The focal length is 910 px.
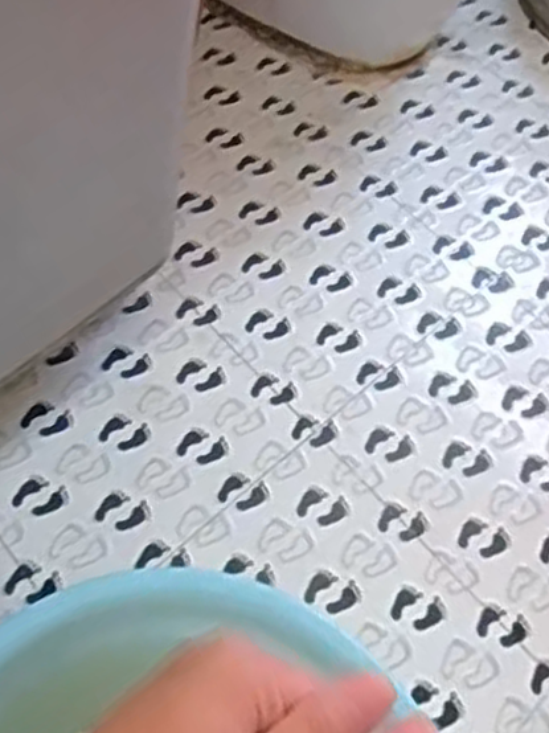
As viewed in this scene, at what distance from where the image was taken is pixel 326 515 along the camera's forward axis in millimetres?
929

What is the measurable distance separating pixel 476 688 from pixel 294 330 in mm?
384

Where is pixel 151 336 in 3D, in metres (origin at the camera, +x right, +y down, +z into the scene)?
(-0.135, -0.036, 0.993)

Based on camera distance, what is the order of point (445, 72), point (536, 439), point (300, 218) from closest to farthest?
point (536, 439) → point (300, 218) → point (445, 72)

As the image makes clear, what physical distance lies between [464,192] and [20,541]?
0.68 meters

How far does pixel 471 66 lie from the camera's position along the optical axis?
1.28 metres

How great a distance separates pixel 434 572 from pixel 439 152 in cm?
54.9

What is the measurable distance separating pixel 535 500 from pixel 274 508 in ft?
0.87

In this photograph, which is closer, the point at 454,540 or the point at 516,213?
the point at 454,540

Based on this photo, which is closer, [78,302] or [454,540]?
[78,302]

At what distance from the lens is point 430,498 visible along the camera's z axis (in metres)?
0.95

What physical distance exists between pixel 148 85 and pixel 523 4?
92.0cm

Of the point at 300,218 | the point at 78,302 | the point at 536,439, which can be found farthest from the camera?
the point at 300,218

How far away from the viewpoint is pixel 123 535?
886mm

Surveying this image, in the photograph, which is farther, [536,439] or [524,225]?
[524,225]

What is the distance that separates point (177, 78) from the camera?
0.71m

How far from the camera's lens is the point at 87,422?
0.93 m

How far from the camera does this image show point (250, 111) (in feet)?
3.85

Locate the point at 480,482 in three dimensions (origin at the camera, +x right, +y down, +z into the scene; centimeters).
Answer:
(20.6, 10.9, 96.8)

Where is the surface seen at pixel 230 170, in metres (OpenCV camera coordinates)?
(-0.055, -0.250, 1.120)

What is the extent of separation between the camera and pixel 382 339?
103.6 centimetres

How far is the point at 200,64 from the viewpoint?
1.23m

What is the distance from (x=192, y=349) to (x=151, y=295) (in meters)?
0.08
